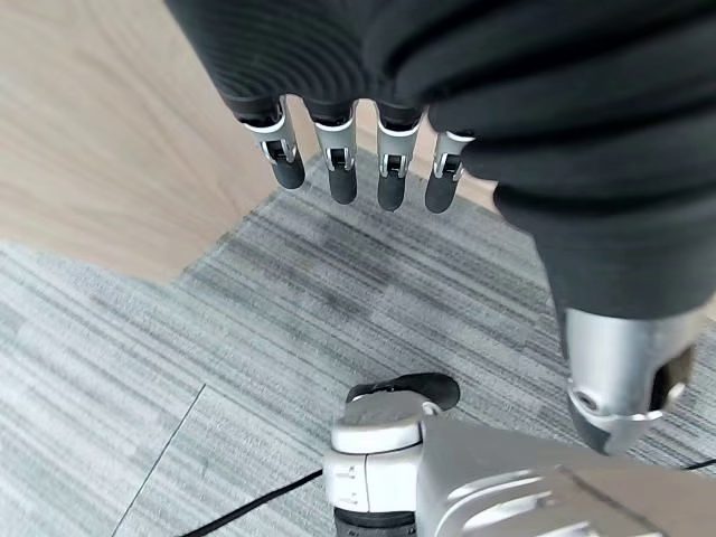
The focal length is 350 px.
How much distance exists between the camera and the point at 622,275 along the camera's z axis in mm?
53

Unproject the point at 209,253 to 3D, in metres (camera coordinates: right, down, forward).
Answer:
(-0.282, -0.063, 0.639)

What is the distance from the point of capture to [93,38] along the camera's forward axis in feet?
0.861

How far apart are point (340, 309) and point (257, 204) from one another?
8.93 inches

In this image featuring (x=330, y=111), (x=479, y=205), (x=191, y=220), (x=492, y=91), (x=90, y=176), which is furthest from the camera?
(x=479, y=205)

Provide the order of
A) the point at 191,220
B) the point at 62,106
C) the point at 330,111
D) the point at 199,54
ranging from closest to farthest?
1. the point at 199,54
2. the point at 330,111
3. the point at 62,106
4. the point at 191,220

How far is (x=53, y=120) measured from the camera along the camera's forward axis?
0.930 ft

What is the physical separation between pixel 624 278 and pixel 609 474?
0.139 m

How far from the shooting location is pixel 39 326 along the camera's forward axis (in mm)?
637

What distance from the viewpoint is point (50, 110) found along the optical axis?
0.277 meters

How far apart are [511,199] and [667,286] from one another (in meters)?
0.026

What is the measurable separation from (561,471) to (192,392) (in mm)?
591

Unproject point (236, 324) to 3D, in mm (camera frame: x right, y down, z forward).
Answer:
(-225, 65, 617)

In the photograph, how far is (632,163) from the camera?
0.149ft

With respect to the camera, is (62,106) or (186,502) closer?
(62,106)

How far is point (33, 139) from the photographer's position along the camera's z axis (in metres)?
0.283

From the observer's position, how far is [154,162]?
385mm

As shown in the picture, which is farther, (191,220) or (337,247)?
(337,247)

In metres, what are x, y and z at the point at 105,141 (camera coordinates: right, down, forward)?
(-0.241, -0.136, 0.329)

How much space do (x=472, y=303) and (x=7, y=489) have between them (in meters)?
0.858

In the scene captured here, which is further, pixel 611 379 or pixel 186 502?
pixel 186 502

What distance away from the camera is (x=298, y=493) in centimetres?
56.5

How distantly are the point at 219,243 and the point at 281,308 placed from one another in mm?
167
